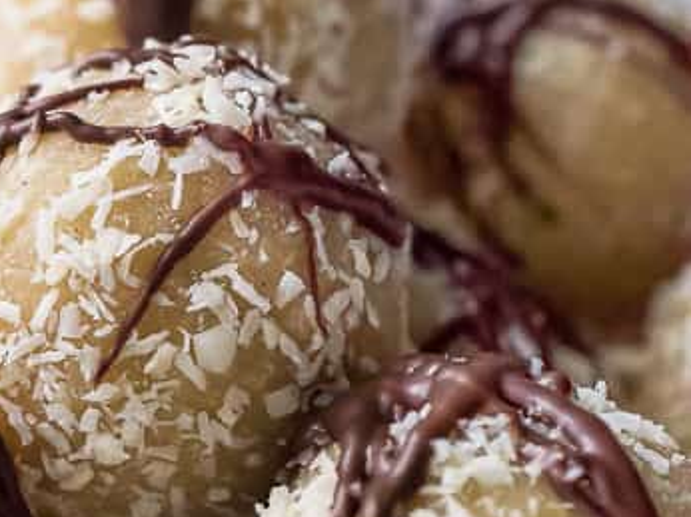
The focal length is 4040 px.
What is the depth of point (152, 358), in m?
0.30
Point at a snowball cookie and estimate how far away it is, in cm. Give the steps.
Pixel: (156, 284)
Endpoints: (22, 476), (290, 96)
Apparent span = sqrt((290 - 22)^2 + (476 - 96)^2) = 465 px
Physical span: about 3.5 cm
Distance from the camera = focal length * physical span / apparent span = 4040 * 3.5 / 465 = 30.4 cm
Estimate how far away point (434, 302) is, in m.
0.34
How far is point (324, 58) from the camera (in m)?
0.34
